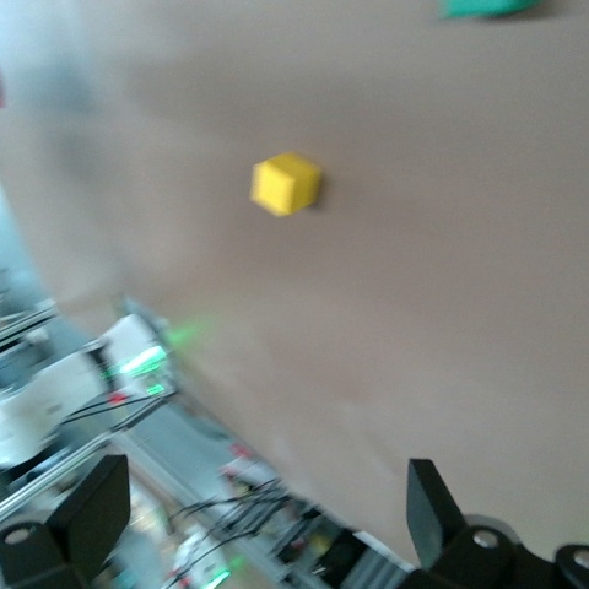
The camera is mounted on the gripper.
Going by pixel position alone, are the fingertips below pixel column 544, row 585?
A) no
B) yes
A

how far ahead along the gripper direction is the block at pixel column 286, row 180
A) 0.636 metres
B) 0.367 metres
B

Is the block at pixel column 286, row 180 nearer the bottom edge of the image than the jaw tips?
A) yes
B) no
B

